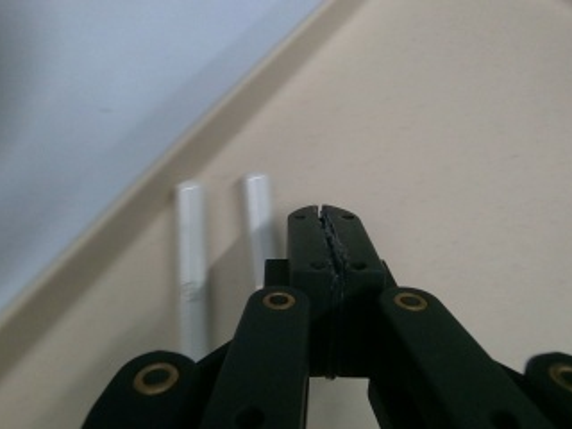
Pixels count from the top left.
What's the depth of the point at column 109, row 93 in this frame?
About 126 mm.

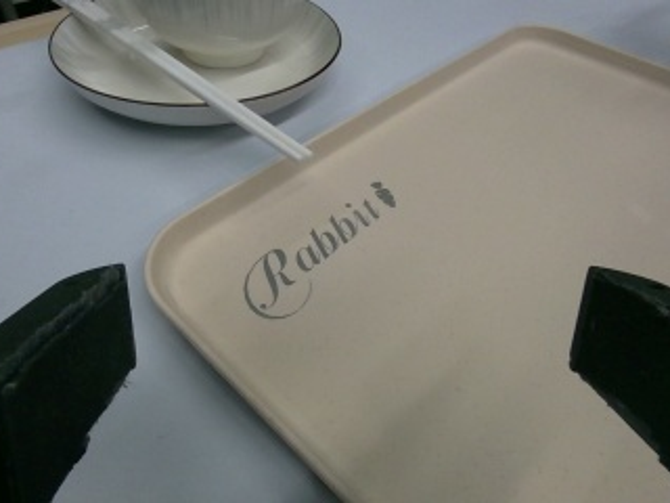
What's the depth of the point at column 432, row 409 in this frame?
About 166 mm.

